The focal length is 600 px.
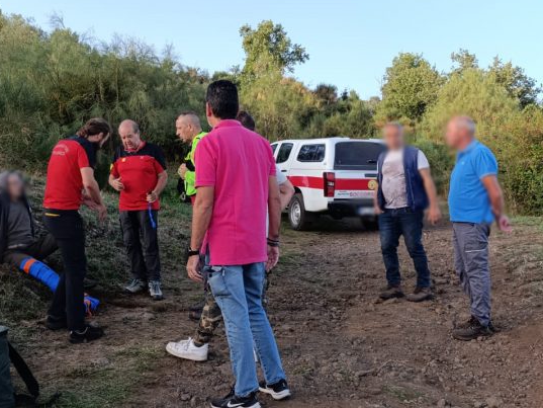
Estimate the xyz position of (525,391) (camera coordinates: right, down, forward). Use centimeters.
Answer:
(171, 126, 405)

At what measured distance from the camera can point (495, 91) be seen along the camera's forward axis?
4.75 metres

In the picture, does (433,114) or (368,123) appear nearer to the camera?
(433,114)

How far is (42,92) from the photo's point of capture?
12.3 metres

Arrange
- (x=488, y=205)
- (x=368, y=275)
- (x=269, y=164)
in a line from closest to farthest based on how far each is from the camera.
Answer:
(x=269, y=164) → (x=488, y=205) → (x=368, y=275)

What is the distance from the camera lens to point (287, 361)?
4488 millimetres

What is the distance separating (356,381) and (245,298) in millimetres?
1160

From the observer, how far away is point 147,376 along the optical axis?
4170 millimetres

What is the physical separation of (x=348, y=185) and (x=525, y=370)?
697cm

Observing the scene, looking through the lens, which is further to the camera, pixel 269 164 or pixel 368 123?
pixel 368 123

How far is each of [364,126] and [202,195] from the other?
400cm

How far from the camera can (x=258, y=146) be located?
11.8 ft

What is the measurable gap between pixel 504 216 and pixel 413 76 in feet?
4.19

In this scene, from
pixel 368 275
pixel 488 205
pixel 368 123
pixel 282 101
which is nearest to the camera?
pixel 488 205

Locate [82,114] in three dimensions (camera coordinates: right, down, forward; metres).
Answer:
(-4.10, -1.93, 12.98)

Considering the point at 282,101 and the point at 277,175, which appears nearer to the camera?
the point at 277,175

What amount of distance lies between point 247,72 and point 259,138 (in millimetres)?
29196

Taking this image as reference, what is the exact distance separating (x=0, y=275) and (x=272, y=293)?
2960 mm

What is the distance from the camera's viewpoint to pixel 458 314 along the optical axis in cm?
580

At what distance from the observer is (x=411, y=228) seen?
20.1 ft

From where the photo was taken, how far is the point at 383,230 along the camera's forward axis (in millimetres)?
6374

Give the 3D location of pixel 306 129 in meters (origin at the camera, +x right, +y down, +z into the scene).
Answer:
(1.14, -2.42, 19.60)

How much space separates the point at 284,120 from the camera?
20483mm
